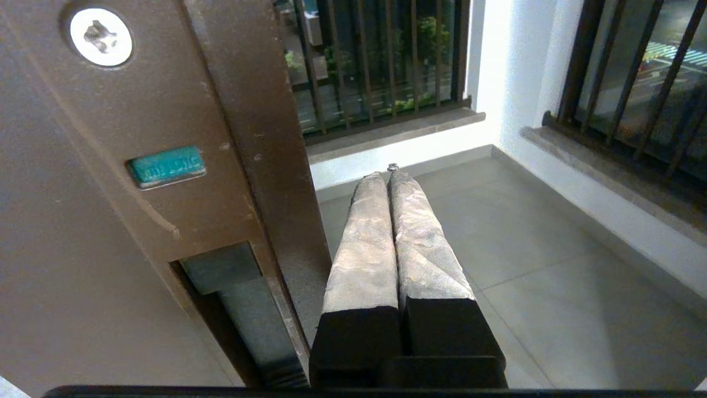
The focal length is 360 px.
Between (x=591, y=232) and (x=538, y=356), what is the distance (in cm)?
67.1

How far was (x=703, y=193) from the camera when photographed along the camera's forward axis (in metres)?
1.198

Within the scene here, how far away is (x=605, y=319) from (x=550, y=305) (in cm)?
17.0

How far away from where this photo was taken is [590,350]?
112.6 centimetres

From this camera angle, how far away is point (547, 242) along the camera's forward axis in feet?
4.887

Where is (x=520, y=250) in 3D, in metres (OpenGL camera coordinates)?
(0.684, -0.183, -1.469)

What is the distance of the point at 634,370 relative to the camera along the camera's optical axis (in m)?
1.069

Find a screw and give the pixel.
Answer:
(101,36)

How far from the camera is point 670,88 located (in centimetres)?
125.5

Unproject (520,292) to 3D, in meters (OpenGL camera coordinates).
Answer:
(0.617, -0.321, -1.319)

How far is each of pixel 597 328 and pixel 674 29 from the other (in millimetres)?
1057

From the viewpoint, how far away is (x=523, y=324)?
4.004ft

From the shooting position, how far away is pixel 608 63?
1440 millimetres

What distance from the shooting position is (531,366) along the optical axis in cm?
110.5

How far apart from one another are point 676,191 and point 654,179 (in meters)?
0.080

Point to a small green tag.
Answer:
(165,166)
